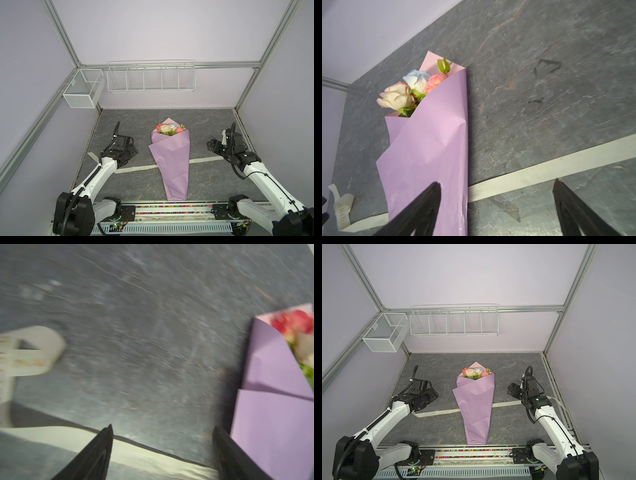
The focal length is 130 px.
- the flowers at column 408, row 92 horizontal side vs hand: left
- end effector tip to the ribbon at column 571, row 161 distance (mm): 158
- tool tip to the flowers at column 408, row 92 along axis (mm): 236
